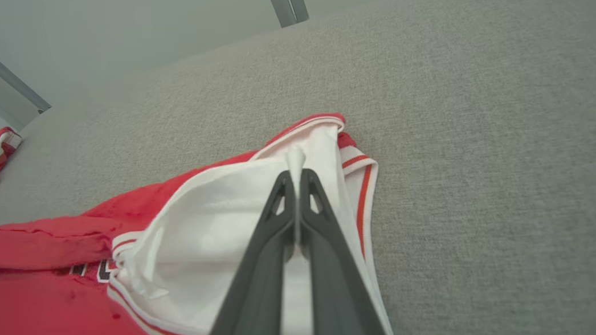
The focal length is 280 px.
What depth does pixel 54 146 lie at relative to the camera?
37.7 cm

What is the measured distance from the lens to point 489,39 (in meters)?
0.22

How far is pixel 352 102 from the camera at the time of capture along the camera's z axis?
0.724 feet

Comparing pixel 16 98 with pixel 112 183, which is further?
pixel 16 98

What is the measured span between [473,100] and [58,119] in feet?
1.93

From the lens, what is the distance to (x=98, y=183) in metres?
0.27

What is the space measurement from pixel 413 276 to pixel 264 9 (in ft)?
2.25

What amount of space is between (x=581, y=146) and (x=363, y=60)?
0.16 m

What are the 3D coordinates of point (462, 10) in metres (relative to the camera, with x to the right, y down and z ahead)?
(0.155, -0.147, 0.258)

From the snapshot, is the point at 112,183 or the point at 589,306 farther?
the point at 112,183

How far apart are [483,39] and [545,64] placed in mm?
51

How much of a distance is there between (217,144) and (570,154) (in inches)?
9.22

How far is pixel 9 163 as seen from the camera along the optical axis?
0.41 m

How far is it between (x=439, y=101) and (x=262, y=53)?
0.22 meters

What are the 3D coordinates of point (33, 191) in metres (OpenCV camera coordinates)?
(-0.317, 0.030, 0.316)

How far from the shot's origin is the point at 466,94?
191 mm

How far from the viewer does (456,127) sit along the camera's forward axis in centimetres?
17.8

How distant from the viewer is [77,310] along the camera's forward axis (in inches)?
7.18

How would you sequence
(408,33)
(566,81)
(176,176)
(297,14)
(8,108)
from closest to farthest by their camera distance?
1. (566,81)
2. (176,176)
3. (408,33)
4. (297,14)
5. (8,108)

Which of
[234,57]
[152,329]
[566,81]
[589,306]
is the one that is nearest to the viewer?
[589,306]

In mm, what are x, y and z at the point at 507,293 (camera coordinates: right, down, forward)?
(91, 55, 124)

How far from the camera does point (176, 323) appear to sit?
135 mm

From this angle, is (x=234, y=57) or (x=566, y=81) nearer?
(x=566, y=81)
